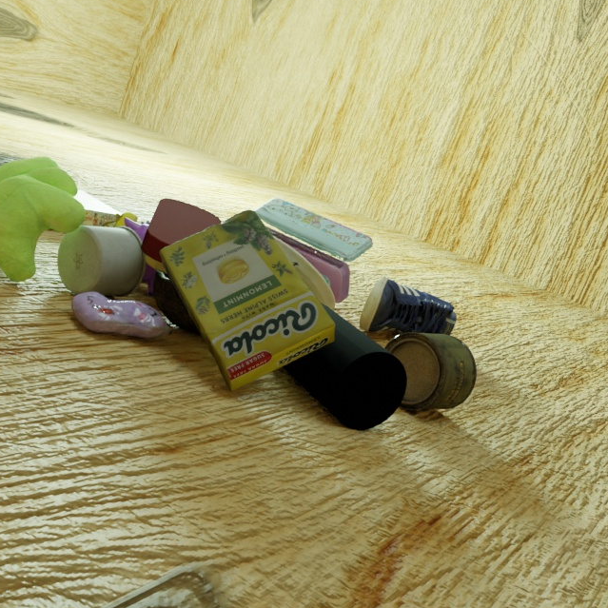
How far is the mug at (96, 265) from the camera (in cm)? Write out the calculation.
Edges: (57, 262), (144, 262)
True size: about 10.3 cm
Apparent size = 144 - 57 = 87 px
Focal length: about 870 px
Depth = focal length * true size / apparent size = 870 * 10.3 / 87 = 103.0 cm
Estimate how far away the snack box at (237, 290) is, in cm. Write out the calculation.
Edges: (212, 225), (287, 363)
True size: about 16.3 cm
Apparent size = sqrt((287 - 212)^2 + (363 - 225)^2) = 157 px
Depth = focal length * true size / apparent size = 870 * 16.3 / 157 = 90.3 cm
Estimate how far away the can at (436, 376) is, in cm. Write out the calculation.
Edges: (385, 348), (468, 348)
True size: about 9.8 cm
Apparent size = 468 - 385 = 83 px
Depth = focal length * true size / apparent size = 870 * 9.8 / 83 = 102.7 cm
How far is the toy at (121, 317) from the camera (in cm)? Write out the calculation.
Edges: (71, 306), (170, 327)
True size: about 10.7 cm
Apparent size = sqrt((170 - 71)^2 + (327 - 306)^2) = 101 px
Depth = focal length * true size / apparent size = 870 * 10.7 / 101 = 92.2 cm
